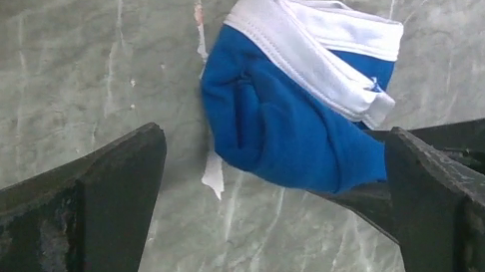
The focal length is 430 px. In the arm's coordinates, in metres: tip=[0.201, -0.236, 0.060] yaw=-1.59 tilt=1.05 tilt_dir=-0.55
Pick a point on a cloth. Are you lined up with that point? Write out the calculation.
Cloth: at (298, 71)
Spot straight below the gripper: (217, 120)
Error right in the image ≈ 0.031 m
Error up in the image ≈ 0.021 m
Image right, in the arm's axes = (cos(yaw), sin(yaw)) = (cos(-1.59), sin(-1.59)) = (-0.019, -1.000)
Image up, in the arm's axes = (-sin(yaw), cos(yaw)) = (1.000, -0.019)
Move = error right × image right + error up × image up = 0.031 × (-0.019, -1.000) + 0.021 × (1.000, -0.019) = (0.020, -0.031) m
New position = tip + move = (0.201, -0.236) + (0.020, -0.031) = (0.221, -0.267) m
Distance to move = √(0.020² + (-0.031)²) = 0.037 m
Lined up (within 0.02 m)? 0.037 ≥ 0.02, so no
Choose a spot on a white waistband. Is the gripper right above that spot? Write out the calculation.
White waistband: at (292, 26)
Spot straight below the gripper: (217, 120)
Error right in the image ≈ 0.028 m
Error up in the image ≈ 0.040 m
Image right, in the arm's axes = (cos(yaw), sin(yaw)) = (cos(-1.59), sin(-1.59)) = (-0.019, -1.000)
Image up, in the arm's axes = (-sin(yaw), cos(yaw)) = (1.000, -0.019)
Move = error right × image right + error up × image up = 0.028 × (-0.019, -1.000) + 0.040 × (1.000, -0.019) = (0.039, -0.029) m
New position = tip + move = (0.201, -0.236) + (0.039, -0.029) = (0.240, -0.265) m
Distance to move = √(0.039² + (-0.029)²) = 0.049 m
Lined up (within 0.02 m)? 0.049 ≥ 0.02, so no
